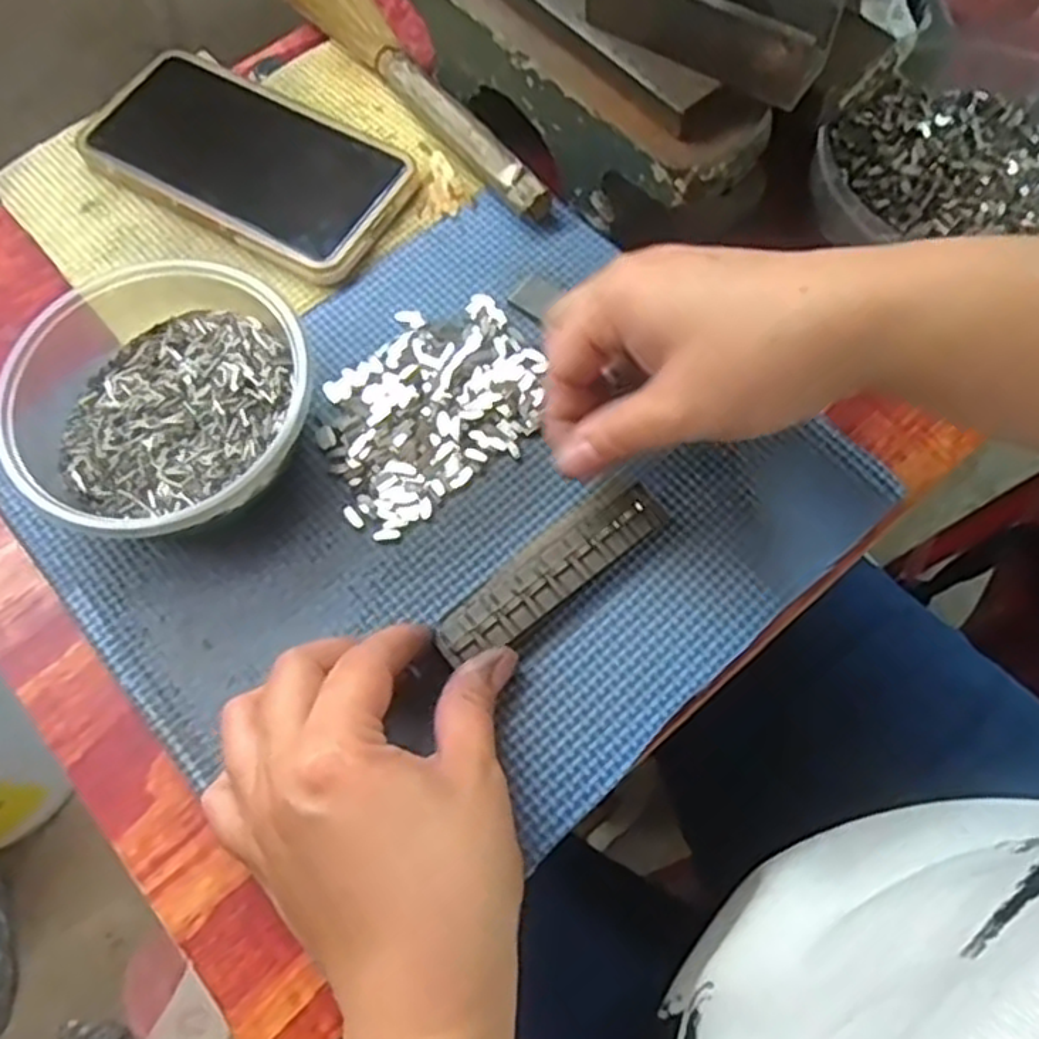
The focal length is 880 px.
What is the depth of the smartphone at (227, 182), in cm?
41.5
